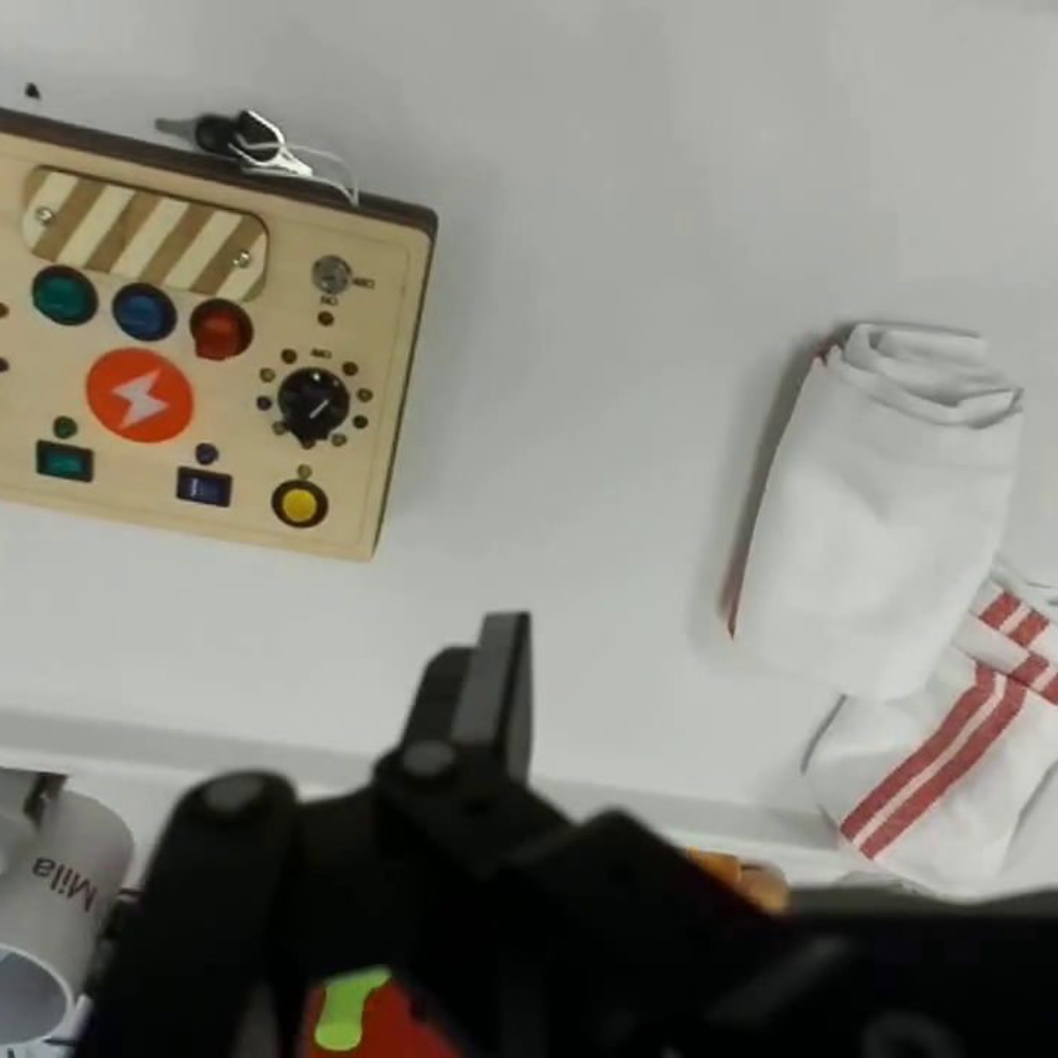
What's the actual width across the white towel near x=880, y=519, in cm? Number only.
10.3
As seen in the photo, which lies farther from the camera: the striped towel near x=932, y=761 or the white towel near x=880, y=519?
striped towel
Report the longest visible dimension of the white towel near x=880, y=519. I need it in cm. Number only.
17.2
